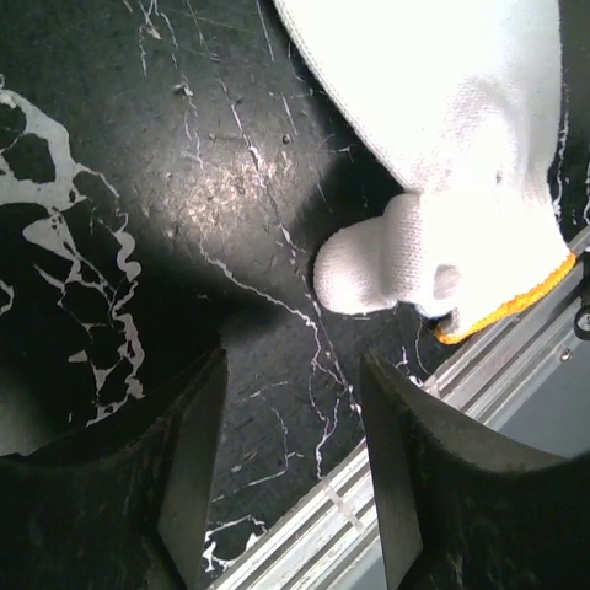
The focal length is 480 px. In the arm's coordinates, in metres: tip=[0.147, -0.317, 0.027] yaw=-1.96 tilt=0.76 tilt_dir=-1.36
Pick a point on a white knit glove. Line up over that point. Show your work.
White knit glove: at (448, 86)
Spot straight below the gripper: (264, 338)
Error right in the picture ≈ 0.065 m
Error up in the picture ≈ 0.075 m
Picture right, in the arm's axes = (cos(yaw), sin(yaw)) = (cos(-1.96), sin(-1.96)) = (-0.379, -0.925)
Picture up, in the arm's axes = (-sin(yaw), cos(yaw)) = (0.925, -0.379)
Move = error right · picture right + error up · picture up = 0.065 · (-0.379, -0.925) + 0.075 · (0.925, -0.379) = (0.045, -0.089) m
Target = tip + move = (0.147, -0.317) + (0.045, -0.089) = (0.192, -0.406) m
Distance to move = √(0.045² + (-0.089)²) = 0.100 m
Lined up already (within 0.02 m)? 0.100 ≥ 0.02, so no
